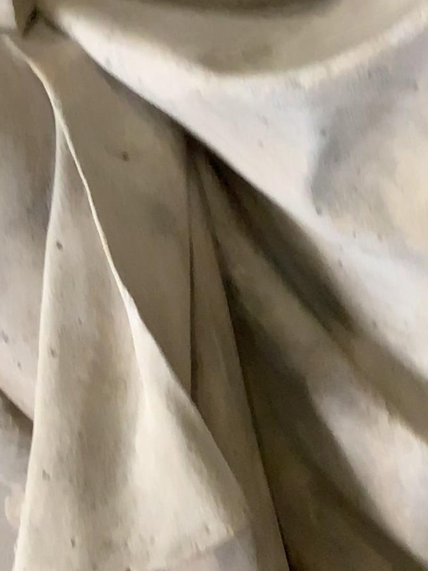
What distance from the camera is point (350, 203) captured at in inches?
42.5

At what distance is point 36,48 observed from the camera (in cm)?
125

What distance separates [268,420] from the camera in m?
1.25

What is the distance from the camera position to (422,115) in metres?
1.02

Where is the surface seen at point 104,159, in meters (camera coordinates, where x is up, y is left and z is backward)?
(0.14, 0.12, -1.16)

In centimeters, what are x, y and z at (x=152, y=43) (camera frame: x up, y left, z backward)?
(26, 6, -114)

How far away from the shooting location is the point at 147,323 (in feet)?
3.58

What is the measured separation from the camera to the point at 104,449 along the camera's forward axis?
109 cm

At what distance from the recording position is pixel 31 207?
3.95 feet

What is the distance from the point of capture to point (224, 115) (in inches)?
43.0

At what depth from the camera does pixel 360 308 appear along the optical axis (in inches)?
45.7

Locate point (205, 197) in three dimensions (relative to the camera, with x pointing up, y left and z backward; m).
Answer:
(0.10, 0.01, -1.21)
